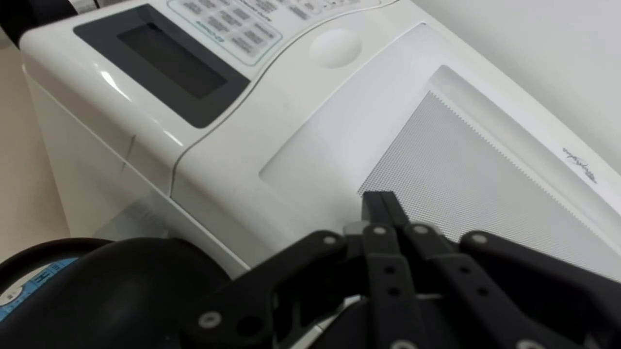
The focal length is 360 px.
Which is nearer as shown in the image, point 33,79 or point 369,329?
point 369,329

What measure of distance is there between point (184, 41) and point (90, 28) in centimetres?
4.5

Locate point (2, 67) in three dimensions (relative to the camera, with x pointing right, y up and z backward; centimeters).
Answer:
(-54.5, 19.1, -62.6)

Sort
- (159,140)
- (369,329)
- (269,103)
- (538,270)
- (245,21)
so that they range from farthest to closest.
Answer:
(245,21)
(269,103)
(159,140)
(538,270)
(369,329)

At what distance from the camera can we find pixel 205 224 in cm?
18.5

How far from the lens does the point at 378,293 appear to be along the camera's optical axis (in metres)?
0.087

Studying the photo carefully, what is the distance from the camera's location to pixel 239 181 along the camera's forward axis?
169mm

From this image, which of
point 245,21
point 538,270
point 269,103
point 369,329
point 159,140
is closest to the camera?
point 369,329

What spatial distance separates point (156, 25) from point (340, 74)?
0.111 metres

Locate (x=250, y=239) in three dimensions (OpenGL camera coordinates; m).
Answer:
(-0.030, -0.031, -0.171)

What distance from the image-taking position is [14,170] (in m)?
0.565

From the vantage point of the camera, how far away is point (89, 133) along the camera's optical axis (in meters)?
0.190

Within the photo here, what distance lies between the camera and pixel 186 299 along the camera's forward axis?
176 mm

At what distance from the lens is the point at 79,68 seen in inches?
6.66

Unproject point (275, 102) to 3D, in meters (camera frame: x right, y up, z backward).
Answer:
(-0.021, 0.041, -0.198)

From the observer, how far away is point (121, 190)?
212 mm

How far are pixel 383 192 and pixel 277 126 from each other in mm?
67

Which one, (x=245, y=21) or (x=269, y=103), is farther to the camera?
(x=245, y=21)

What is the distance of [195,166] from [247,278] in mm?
83

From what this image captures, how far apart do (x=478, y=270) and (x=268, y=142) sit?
118 millimetres

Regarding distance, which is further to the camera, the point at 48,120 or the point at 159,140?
the point at 48,120

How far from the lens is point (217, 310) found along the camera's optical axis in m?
0.088
